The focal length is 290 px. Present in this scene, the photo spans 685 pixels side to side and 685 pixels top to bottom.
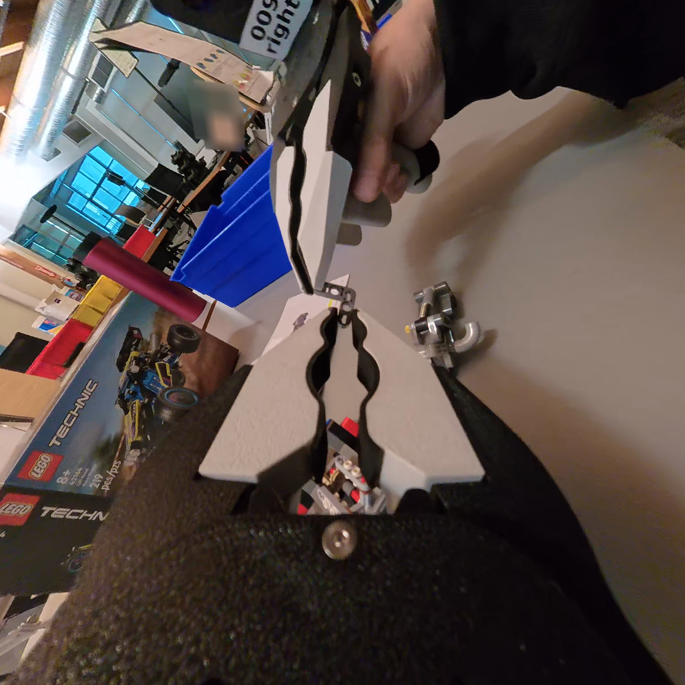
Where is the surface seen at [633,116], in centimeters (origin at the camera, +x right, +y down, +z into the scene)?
(20.1, -15.6, 19.9)

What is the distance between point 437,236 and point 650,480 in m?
0.22

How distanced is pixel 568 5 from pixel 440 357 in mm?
193

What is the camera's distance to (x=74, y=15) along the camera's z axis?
12.963 ft

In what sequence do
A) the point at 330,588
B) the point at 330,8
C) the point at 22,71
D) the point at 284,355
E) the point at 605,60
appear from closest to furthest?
the point at 330,588 < the point at 284,355 < the point at 330,8 < the point at 605,60 < the point at 22,71

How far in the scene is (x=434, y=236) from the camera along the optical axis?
26.7cm

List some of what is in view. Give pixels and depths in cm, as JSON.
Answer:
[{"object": "small grey sub-assembly", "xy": [435, 326], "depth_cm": 17.0}, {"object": "dark grey L-shaped beam", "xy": [343, 296], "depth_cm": 15.1}]

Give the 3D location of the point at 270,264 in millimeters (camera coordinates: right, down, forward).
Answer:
(-105, -113, 419)

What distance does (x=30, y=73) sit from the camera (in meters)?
4.20

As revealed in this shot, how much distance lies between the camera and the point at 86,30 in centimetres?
441.0

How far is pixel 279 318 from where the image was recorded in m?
0.38

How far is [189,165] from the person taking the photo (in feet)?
9.38

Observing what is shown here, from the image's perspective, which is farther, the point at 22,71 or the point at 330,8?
the point at 22,71

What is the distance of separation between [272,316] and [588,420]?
344mm

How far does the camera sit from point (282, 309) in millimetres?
387

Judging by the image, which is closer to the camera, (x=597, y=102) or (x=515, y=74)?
(x=515, y=74)

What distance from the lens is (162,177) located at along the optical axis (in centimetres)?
340.4

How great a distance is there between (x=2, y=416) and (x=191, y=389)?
0.19m
